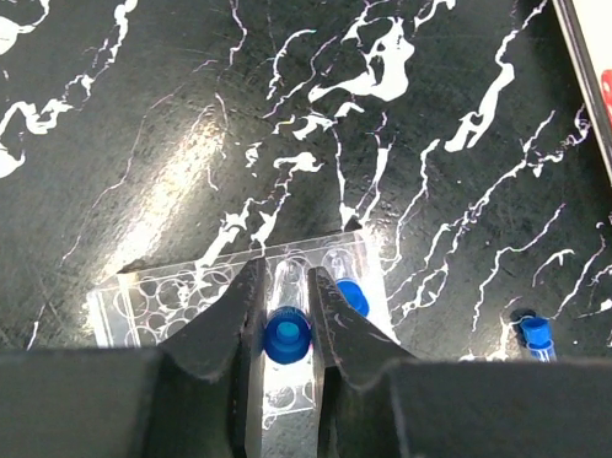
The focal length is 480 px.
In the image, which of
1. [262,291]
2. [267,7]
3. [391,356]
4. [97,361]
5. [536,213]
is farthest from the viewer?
[536,213]

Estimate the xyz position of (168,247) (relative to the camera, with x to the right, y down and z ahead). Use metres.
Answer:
(-0.070, 0.009, 0.244)

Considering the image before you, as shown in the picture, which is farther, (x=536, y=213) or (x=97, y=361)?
(x=536, y=213)

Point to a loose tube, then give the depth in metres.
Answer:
[532,334], 0.249 metres

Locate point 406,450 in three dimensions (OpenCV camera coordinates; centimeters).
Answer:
(1.0, 2.1, 4.7)

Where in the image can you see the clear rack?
(156, 298)

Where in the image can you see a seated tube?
(352,295)

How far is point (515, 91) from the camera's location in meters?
0.240

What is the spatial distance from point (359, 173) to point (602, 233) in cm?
13.4

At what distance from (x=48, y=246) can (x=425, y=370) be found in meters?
0.245

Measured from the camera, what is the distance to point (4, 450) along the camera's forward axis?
3.0 centimetres

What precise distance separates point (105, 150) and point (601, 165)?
253mm

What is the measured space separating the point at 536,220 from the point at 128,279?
0.214 meters

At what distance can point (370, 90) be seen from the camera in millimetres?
236

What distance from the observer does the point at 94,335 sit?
24.9cm

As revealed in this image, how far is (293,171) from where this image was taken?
0.790ft

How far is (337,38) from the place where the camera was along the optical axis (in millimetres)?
232

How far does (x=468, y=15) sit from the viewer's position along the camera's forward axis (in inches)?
9.18

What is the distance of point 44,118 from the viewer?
0.758ft

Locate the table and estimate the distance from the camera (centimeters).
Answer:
[87,64], 22.8 centimeters
